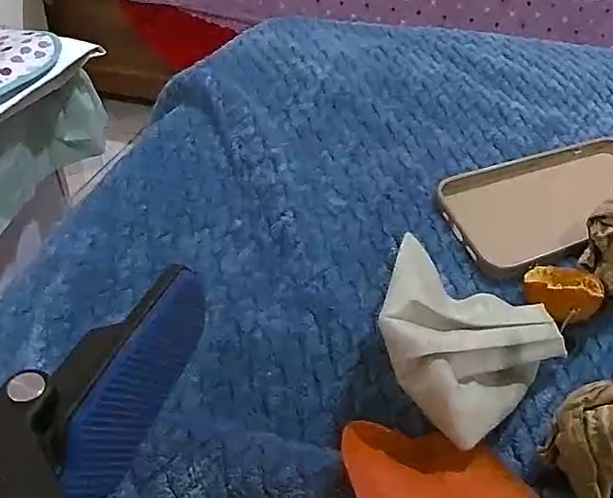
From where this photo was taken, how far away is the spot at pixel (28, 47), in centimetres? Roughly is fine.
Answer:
61
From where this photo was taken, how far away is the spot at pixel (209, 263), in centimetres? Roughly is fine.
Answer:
29
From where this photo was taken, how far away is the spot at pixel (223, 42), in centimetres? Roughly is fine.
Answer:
114
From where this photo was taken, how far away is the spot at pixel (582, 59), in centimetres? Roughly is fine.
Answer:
42
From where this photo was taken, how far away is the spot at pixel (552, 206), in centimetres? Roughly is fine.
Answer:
30
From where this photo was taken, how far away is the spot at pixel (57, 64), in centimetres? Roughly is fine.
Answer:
61
